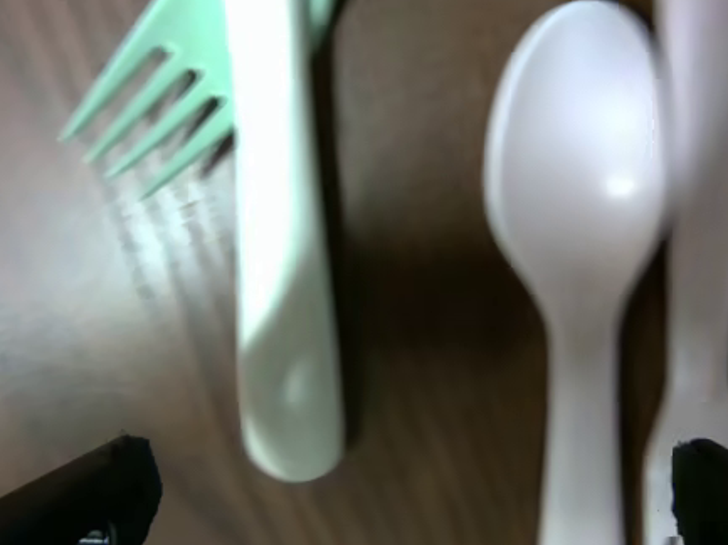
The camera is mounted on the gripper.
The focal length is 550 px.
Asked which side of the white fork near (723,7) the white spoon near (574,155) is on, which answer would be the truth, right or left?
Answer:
left
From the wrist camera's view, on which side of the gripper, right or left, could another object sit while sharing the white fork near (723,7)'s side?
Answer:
right
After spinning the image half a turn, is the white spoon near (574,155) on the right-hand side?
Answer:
no
